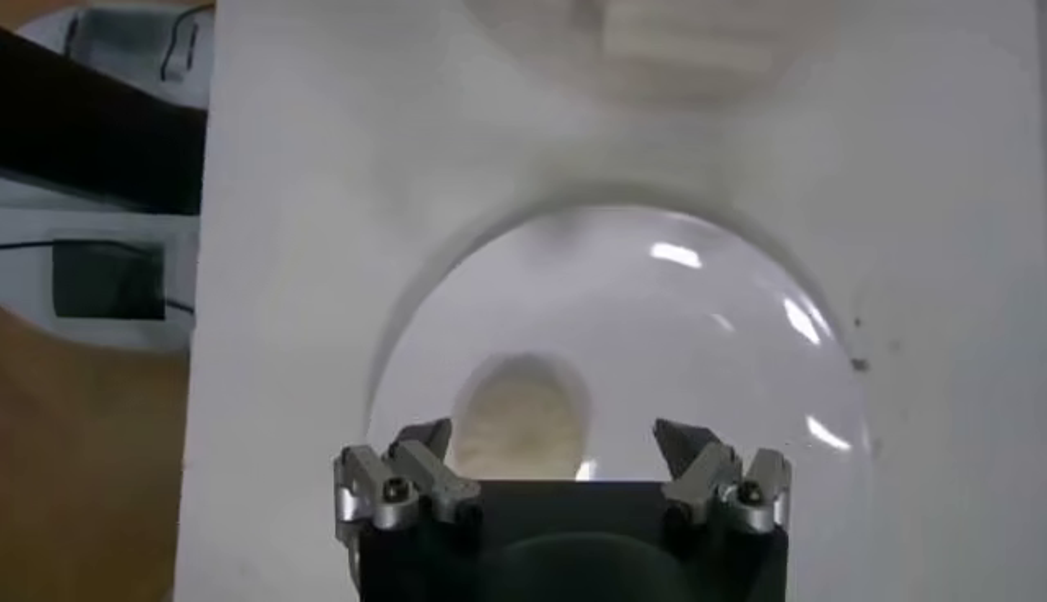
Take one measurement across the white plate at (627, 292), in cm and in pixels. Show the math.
Actual size ≈ 28.3 cm
Edge pixels: (431, 293), (870, 455)
Apparent size = √((870 - 431)² + (455 - 293)²) = 468 px
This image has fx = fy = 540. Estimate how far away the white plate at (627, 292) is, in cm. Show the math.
Distance = focal length × actual size / apparent size = 540 × 28.3 / 468 = 32.7 cm
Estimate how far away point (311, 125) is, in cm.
34.5
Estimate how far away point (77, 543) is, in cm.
91.8
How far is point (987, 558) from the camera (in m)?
0.35
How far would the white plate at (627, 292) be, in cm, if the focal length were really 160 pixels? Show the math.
Distance = focal length × actual size / apparent size = 160 × 28.3 / 468 = 9.7 cm
